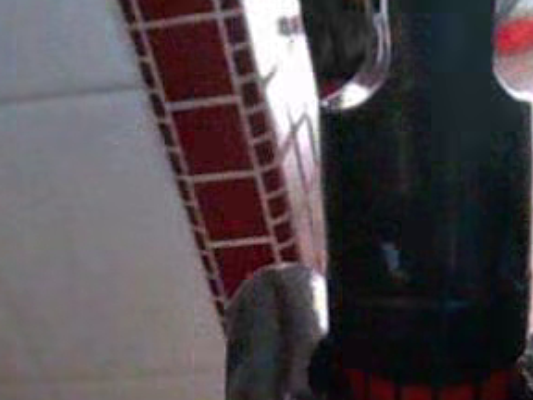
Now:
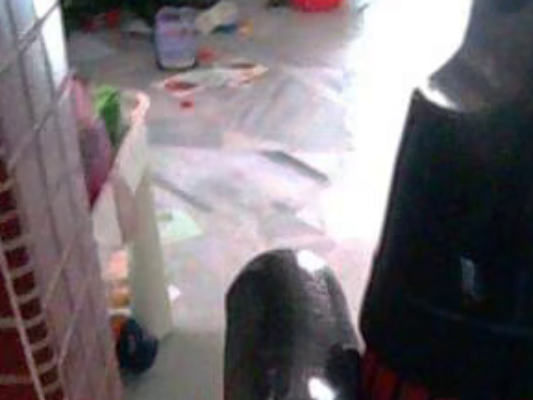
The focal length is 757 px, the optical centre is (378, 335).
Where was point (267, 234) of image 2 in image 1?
hidden
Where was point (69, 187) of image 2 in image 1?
hidden
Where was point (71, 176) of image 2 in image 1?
hidden
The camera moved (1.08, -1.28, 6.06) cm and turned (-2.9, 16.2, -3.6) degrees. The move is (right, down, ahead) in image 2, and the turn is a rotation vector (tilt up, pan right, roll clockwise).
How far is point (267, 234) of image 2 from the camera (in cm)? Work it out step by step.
Same point in image 1: hidden, so can't triangulate
Depth by eye ≈ 148.3 cm
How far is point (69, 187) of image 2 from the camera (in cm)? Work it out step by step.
Same point in image 1: hidden, so can't triangulate
Depth by eye ≈ 54.6 cm
